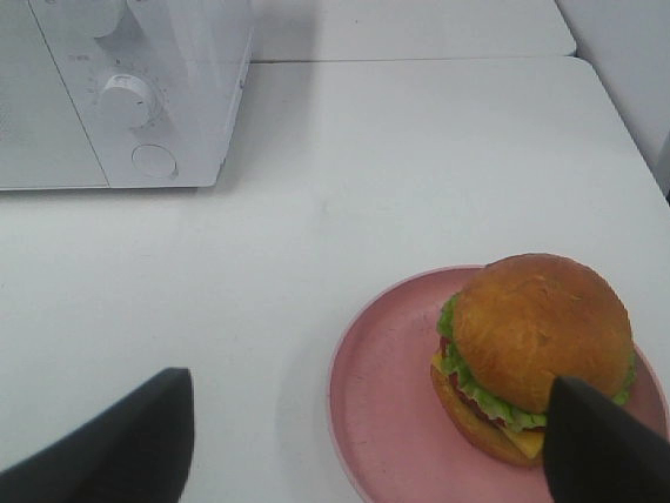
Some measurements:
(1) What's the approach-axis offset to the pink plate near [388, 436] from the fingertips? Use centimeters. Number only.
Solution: 20.4
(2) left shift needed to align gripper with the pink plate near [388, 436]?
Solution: no
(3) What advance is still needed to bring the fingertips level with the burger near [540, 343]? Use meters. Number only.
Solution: 0.169
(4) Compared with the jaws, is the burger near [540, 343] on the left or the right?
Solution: right
